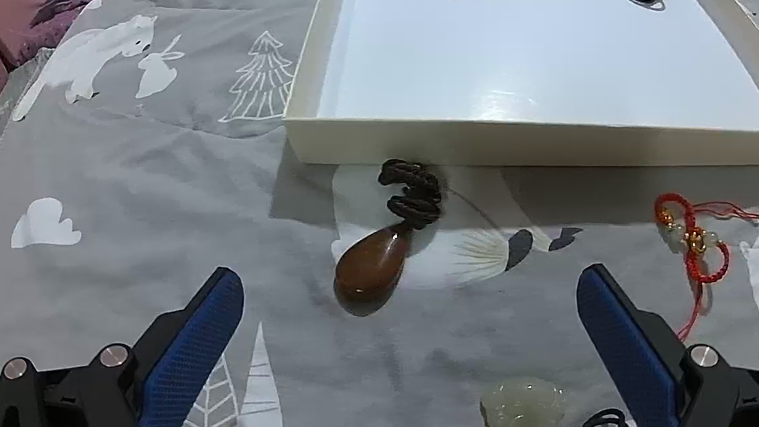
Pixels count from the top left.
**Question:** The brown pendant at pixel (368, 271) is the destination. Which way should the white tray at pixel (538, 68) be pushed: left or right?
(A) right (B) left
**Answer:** (B)

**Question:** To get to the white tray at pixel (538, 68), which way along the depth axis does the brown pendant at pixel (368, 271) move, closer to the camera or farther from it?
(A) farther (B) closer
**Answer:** (A)

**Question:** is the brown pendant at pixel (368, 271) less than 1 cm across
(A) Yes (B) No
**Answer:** (B)

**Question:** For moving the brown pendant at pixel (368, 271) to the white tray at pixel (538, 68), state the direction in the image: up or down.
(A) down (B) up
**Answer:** (B)

